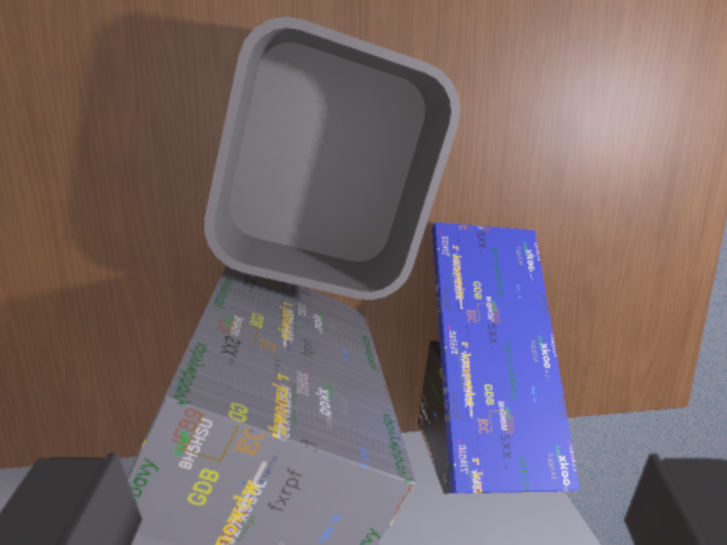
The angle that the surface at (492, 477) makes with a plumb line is 47°.
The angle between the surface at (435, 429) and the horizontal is 90°.
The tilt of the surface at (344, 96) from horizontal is 0°.
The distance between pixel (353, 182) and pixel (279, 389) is 18 cm.
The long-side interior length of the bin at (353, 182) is 14 cm.
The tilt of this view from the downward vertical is 19°.
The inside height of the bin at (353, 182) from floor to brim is 7 cm.
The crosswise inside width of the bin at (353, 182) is 12 cm.
